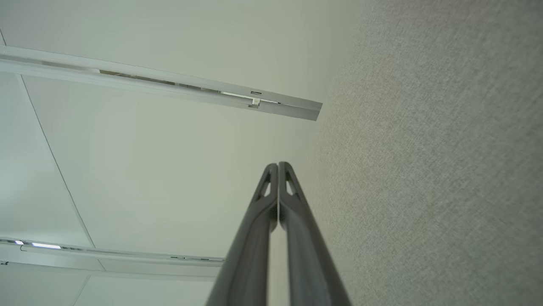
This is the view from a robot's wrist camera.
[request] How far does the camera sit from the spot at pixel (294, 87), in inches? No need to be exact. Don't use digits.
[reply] Twenty-eight inches
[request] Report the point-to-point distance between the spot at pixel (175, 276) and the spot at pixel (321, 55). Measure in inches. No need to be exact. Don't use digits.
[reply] Fifty-seven inches
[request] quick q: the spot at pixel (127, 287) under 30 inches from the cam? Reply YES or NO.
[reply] NO
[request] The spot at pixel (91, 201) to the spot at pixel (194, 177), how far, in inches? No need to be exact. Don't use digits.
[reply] Twenty-one inches
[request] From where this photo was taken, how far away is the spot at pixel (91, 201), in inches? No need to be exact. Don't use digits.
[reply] Thirty-eight inches
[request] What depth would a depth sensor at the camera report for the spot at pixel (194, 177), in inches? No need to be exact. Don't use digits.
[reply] Thirty-six inches
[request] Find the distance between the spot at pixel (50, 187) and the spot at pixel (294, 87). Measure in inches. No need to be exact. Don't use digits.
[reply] Forty-six inches
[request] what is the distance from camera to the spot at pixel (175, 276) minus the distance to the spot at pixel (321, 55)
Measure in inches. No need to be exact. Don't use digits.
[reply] Twenty-five inches
